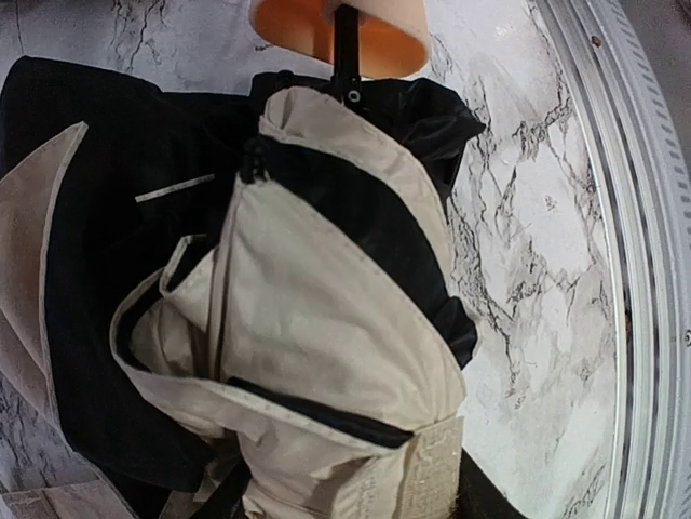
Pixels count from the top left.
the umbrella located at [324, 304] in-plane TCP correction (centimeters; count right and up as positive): -1, 6
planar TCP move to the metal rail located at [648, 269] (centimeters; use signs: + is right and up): 16, 2
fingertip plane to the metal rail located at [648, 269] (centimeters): 8
